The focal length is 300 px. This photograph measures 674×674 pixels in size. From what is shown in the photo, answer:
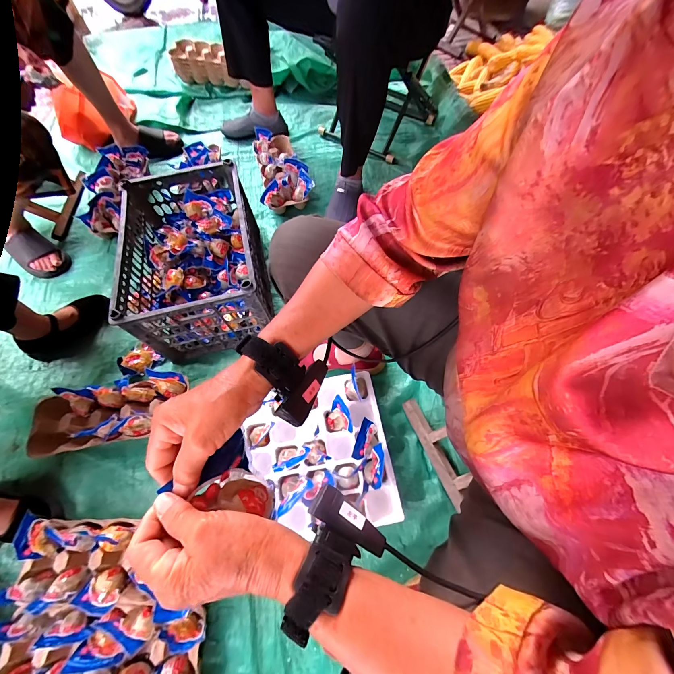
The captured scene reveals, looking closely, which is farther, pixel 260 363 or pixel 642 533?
pixel 260 363

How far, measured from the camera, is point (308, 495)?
63.2 centimetres

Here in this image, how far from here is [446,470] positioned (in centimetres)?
69.0

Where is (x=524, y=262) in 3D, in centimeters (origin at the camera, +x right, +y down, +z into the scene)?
(13.7, -5.5, 22.0)

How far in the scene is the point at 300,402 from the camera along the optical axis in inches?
12.12

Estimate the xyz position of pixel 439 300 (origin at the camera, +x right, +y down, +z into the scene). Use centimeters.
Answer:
(13.1, -4.6, 38.5)

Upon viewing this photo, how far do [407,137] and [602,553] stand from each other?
1.645 m

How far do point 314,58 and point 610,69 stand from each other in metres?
2.241

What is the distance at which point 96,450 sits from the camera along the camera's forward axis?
779 millimetres

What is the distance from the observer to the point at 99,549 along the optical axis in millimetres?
639

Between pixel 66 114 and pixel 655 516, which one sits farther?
pixel 66 114

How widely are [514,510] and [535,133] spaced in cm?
26.9

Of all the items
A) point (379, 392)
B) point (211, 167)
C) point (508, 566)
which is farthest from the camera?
point (211, 167)

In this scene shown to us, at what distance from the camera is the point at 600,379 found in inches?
6.25

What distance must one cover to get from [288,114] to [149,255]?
1.346 m

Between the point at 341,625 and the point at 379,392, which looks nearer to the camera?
the point at 341,625

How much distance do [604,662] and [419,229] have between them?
315mm

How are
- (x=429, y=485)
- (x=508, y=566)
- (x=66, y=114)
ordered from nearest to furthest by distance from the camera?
1. (x=508, y=566)
2. (x=429, y=485)
3. (x=66, y=114)

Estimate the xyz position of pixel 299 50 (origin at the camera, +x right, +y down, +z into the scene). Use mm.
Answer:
(-235, -1811, 1903)

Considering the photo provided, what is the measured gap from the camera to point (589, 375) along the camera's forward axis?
160 mm

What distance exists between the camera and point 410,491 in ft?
2.256

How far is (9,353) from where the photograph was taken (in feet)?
2.997

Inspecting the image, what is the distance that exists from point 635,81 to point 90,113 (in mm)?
1903
